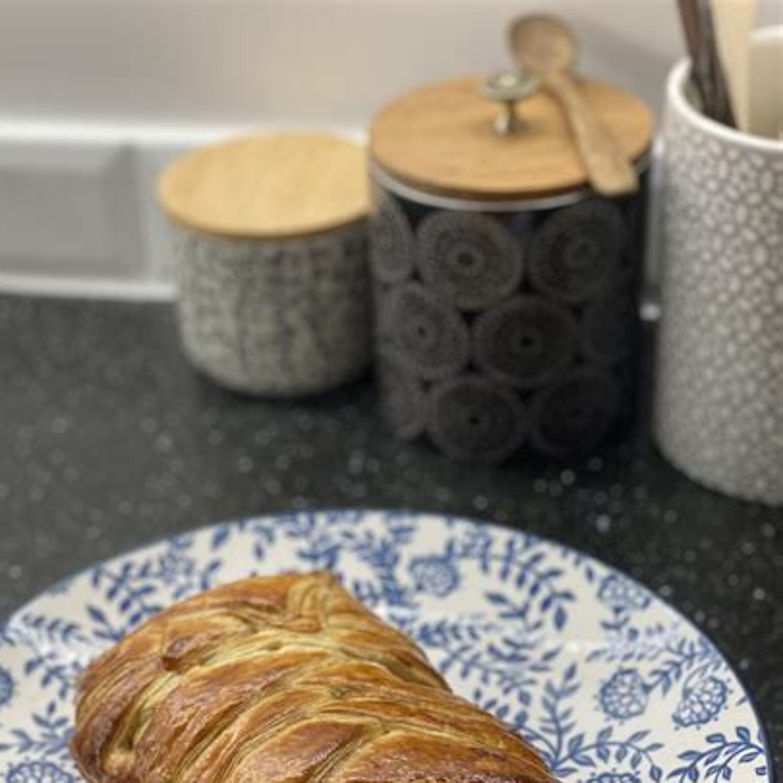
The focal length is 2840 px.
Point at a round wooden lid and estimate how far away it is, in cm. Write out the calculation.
Pixel: (486, 157)
Edge pixels: (370, 145), (650, 134)
Span in pixels = sqrt((650 - 370)^2 + (145 - 134)^2) = 280 px
Actual span: about 10.7 cm
Distance from the camera = focal length * actual span / span in pixels = 2840 * 10.7 / 280 = 108.5 cm
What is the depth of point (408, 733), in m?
0.893
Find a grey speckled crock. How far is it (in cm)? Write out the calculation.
Pixel: (275, 308)
Edge pixels: (180, 296), (368, 319)
Span in pixels = sqrt((368 - 180)^2 + (319 - 296)^2) = 189 px
Actual span: about 7.7 cm
Distance from the camera = focal length * actual span / span in pixels = 2840 * 7.7 / 189 = 115.7 cm
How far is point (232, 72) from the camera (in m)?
1.242
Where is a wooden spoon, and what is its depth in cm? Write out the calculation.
Pixel: (559, 82)
Edge pixels: (526, 18), (625, 194)
Span in pixels = sqrt((625 - 526)^2 + (194 - 18)^2) = 202 px
Actual span: about 7.9 cm
Distance from the camera = focal length * actual span / span in pixels = 2840 * 7.9 / 202 = 111.1 cm
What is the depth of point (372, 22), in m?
1.205
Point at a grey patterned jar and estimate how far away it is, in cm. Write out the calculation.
Pixel: (501, 275)
Edge pixels: (474, 78), (521, 445)
Span in pixels = sqrt((521 - 474)^2 + (445 - 78)^2) = 370 px
Actual span: about 14.2 cm
Distance from the camera = focal length * actual span / span in pixels = 2840 * 14.2 / 370 = 109.0 cm
